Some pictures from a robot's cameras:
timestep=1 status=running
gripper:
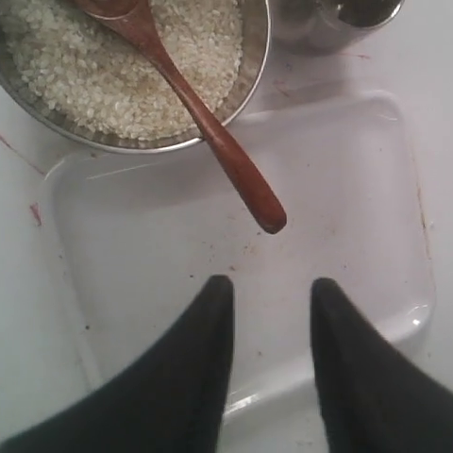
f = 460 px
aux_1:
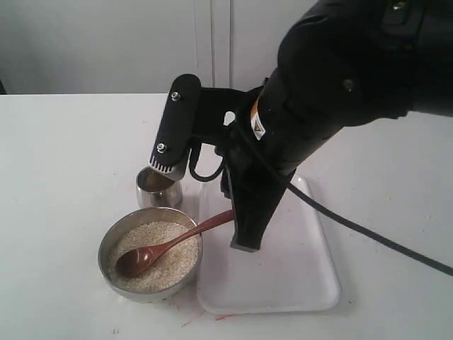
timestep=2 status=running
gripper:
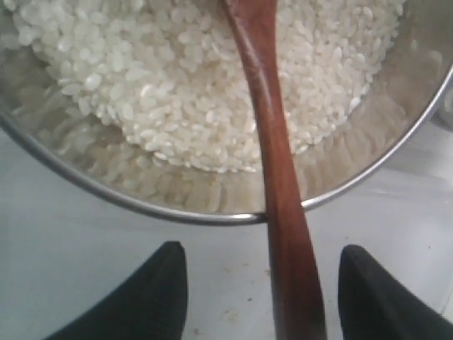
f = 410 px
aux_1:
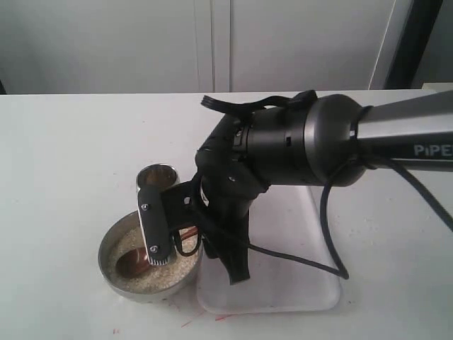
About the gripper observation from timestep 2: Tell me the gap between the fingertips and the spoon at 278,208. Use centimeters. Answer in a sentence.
The separation between the fingertips and the spoon at 278,208 measures 3.0 centimetres.

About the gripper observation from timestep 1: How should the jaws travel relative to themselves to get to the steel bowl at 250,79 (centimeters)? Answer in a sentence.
Relative to the gripper's fingertips, the steel bowl at 250,79 is positioned 1.1 centimetres to the left, 4.7 centimetres up and 16.4 centimetres forward.

